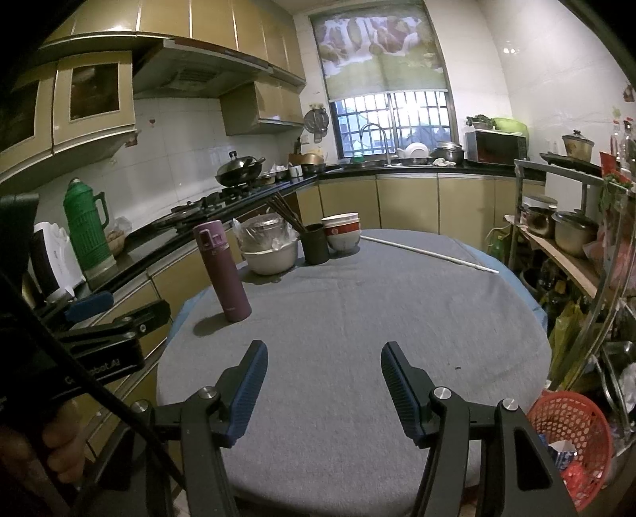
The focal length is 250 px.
From the lens, the spot at (x=346, y=83) is about 1686 millimetres away.
Comparing how far the spot at (x=470, y=150) and the spot at (x=265, y=240) are from the camera, the nearer is the spot at (x=265, y=240).
The distance from the spot at (x=446, y=343) to the spot at (x=265, y=240) is 500 millimetres.
Given the spot at (x=446, y=343) and the spot at (x=334, y=416), the farther one from the lens is the spot at (x=446, y=343).
A string stretched from the spot at (x=334, y=416) to the spot at (x=470, y=150) would measure 1967 millimetres.
Between the spot at (x=196, y=250) and the spot at (x=511, y=176), the lens is nearest to the spot at (x=196, y=250).
The distance from the spot at (x=346, y=83) to the spot at (x=196, y=250) is 2044 millimetres.
